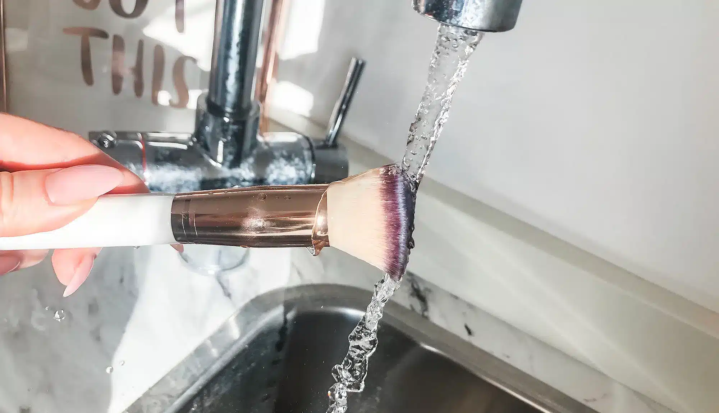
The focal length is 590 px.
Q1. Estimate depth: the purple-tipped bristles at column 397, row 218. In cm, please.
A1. 16 cm.

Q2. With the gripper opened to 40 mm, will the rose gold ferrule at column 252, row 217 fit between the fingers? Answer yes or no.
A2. Yes.

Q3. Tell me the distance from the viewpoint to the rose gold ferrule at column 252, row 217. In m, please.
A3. 0.16 m.

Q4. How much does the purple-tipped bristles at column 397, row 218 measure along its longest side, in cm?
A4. 3 cm.

